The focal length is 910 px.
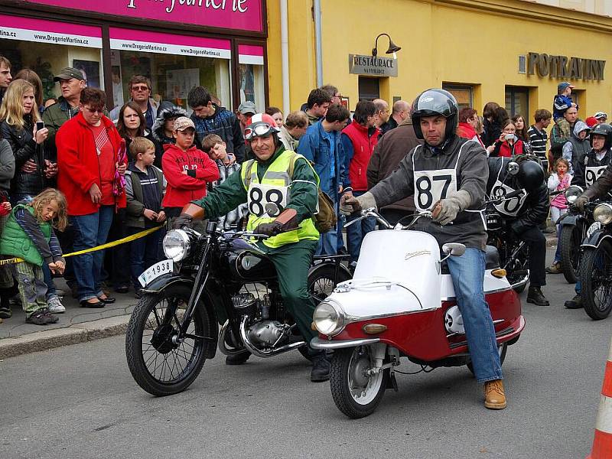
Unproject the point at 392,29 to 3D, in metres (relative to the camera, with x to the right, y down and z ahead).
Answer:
(1.61, -3.75, 17.00)

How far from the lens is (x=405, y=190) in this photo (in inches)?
242

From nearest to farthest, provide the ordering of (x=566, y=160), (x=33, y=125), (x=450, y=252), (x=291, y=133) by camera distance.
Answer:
(x=450, y=252)
(x=33, y=125)
(x=291, y=133)
(x=566, y=160)

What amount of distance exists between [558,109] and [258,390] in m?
11.8

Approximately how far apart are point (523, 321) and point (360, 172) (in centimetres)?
501

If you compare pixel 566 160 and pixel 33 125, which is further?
pixel 566 160

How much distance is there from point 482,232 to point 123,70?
27.4 ft

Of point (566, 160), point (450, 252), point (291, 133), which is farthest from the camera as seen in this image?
point (566, 160)

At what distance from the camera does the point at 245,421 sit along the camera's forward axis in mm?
5605

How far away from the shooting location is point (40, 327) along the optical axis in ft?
27.1

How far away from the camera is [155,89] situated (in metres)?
13.5

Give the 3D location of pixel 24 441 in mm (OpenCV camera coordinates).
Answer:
(-1673, 1255, 5387)

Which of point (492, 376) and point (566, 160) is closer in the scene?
point (492, 376)

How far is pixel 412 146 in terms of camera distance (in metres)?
8.65

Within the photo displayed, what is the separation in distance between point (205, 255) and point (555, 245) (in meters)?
9.65

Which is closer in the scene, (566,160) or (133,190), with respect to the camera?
(133,190)

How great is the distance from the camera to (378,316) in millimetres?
5367

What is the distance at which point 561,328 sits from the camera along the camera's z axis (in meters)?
8.21

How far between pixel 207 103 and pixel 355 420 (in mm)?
6165

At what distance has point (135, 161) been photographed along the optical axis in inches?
386

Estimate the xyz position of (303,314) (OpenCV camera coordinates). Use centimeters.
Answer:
(-2, 60, 634)

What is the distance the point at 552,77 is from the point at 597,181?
13912 mm

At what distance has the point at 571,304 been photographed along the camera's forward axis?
9195 millimetres
